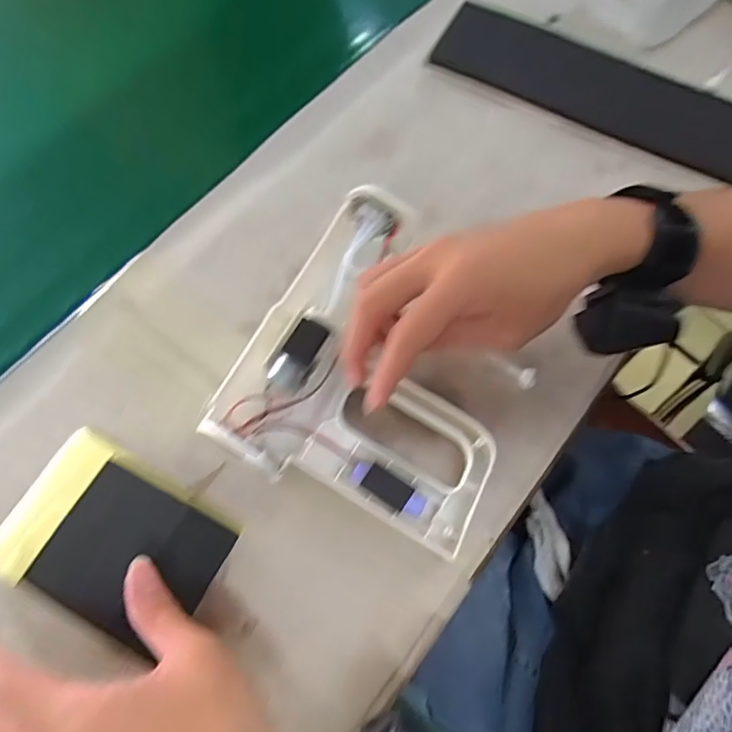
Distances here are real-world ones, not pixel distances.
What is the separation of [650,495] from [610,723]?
0.554ft

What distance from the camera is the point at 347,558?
13.48 inches

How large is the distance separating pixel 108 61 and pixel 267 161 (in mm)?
525

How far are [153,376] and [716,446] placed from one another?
120.6 cm

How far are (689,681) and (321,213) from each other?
448 millimetres

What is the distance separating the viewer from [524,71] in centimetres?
51.4

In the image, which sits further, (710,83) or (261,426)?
(710,83)

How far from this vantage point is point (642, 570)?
0.390 meters

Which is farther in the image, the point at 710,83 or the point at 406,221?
the point at 710,83

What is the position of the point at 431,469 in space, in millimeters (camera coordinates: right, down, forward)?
(45, 73, 365)

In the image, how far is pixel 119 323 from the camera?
39.4cm

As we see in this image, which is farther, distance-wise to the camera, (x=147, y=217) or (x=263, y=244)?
(x=147, y=217)

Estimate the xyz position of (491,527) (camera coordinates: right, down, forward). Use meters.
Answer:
(0.085, 0.110, 0.350)

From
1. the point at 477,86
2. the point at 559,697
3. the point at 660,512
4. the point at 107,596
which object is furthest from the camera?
the point at 477,86

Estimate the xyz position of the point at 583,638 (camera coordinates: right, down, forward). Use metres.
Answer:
(0.164, 0.206, 0.387)

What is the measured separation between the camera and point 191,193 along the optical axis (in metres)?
0.974

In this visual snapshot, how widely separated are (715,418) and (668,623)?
0.961m

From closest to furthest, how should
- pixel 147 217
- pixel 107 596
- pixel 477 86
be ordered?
pixel 107 596 < pixel 477 86 < pixel 147 217

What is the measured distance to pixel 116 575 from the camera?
12.65 inches

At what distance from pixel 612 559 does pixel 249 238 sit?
38.1cm

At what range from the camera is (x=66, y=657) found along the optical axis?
11.61 inches

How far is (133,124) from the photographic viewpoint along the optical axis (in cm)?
86.8

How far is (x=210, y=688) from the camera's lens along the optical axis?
0.241m
